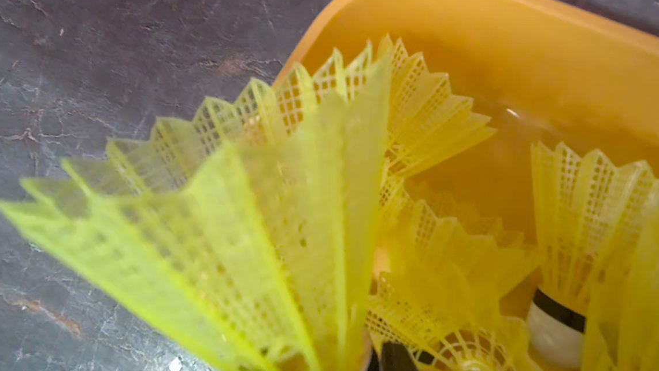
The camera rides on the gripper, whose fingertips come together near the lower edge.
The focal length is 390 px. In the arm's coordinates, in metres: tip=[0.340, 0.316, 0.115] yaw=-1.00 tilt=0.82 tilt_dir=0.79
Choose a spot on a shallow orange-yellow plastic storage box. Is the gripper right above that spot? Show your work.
Shallow orange-yellow plastic storage box: at (569, 76)
Where the gripper would land: (374, 332)
Error right in the image ≈ 0.089 m
Error up in the image ≈ 0.095 m
Image right, in the arm's axes = (cos(yaw), sin(yaw)) = (cos(-1.00), sin(-1.00)) = (0.540, -0.841)
Image up, in the arm's axes = (-sin(yaw), cos(yaw)) = (0.841, 0.540)
Move = error right × image right + error up × image up = 0.089 × (0.540, -0.841) + 0.095 × (0.841, 0.540) = (0.128, -0.024) m
Goal = tip + move = (0.340, 0.316) + (0.128, -0.024) = (0.468, 0.292) m
Length of the move = √(0.128² + (-0.024)²) = 0.130 m
Lined up (within 0.02 m)? 0.130 ≥ 0.02, so no
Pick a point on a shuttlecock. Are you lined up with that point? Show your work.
Shuttlecock: at (595, 199)
Where the gripper would land: (374, 332)
Error right in the image ≈ 0.085 m
Error up in the image ≈ 0.046 m
Image right, in the arm's axes = (cos(yaw), sin(yaw)) = (cos(-1.00), sin(-1.00)) = (0.540, -0.841)
Image up, in the arm's axes = (-sin(yaw), cos(yaw)) = (0.841, 0.540)
Move = error right × image right + error up × image up = 0.085 × (0.540, -0.841) + 0.046 × (0.841, 0.540) = (0.085, -0.047) m
Goal = tip + move = (0.340, 0.316) + (0.085, -0.047) = (0.425, 0.269) m
Length of the move = √(0.085² + (-0.047)²) = 0.097 m
Lined up (within 0.02 m)? 0.097 ≥ 0.02, so no
